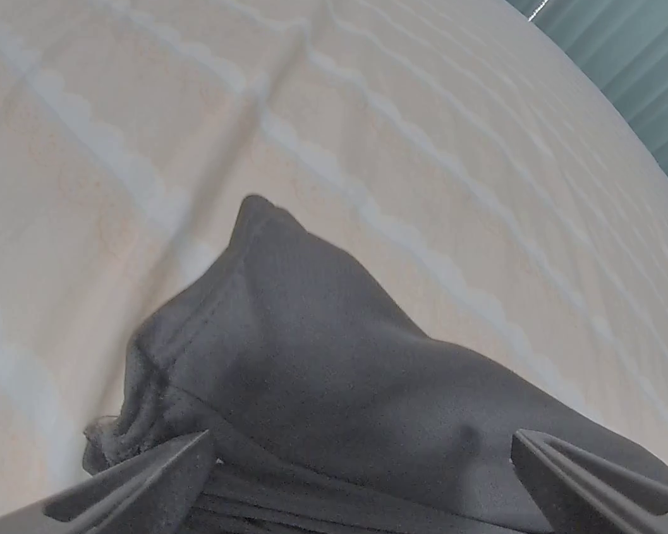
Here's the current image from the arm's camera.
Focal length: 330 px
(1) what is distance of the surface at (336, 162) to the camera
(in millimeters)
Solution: around 163 millimeters
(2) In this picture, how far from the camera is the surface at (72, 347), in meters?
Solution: around 0.087 meters
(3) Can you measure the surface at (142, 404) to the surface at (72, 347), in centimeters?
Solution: around 2.9 centimeters
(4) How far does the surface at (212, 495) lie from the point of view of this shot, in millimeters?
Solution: around 87 millimeters
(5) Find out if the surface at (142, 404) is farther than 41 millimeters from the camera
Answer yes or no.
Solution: yes
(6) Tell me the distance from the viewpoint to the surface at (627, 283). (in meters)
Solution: around 0.251 meters
